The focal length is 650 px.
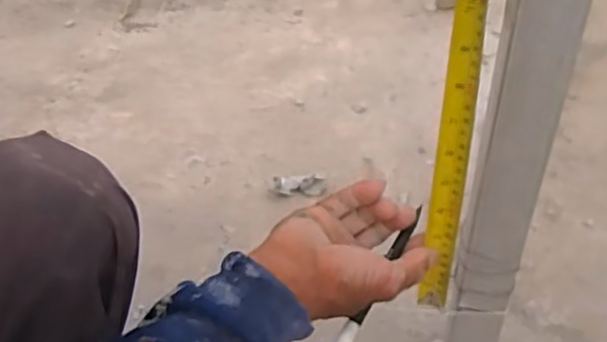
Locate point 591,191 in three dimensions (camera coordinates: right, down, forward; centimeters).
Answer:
(40.7, 2.8, 95.2)

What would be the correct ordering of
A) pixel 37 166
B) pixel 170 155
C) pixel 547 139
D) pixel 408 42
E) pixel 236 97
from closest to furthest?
pixel 37 166
pixel 547 139
pixel 170 155
pixel 236 97
pixel 408 42

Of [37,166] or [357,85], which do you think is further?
[357,85]

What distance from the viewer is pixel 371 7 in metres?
1.42

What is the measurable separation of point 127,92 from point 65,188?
91.0 cm

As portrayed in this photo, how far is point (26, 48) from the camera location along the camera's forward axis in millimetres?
1364

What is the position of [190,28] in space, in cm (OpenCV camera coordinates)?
(-24.6, -31.0, 138.7)

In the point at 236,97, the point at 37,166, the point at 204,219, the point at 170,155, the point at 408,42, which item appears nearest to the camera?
the point at 37,166

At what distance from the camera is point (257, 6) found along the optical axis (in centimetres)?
144.3

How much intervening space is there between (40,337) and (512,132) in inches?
11.89

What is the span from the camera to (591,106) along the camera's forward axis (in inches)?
43.55

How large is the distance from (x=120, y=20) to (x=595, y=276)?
1.09m

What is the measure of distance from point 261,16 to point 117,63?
0.33m

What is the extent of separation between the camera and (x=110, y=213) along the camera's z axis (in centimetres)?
34.4

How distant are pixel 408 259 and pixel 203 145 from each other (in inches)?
25.49

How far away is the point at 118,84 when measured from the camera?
1.22 meters

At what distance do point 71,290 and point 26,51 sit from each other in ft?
3.84

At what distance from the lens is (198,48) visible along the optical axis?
51.40 inches

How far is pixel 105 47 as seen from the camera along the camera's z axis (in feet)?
4.39

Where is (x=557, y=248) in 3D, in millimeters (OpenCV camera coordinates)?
(327, 100, 868)

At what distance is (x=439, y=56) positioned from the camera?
1261mm

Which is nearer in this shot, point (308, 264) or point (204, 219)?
point (308, 264)
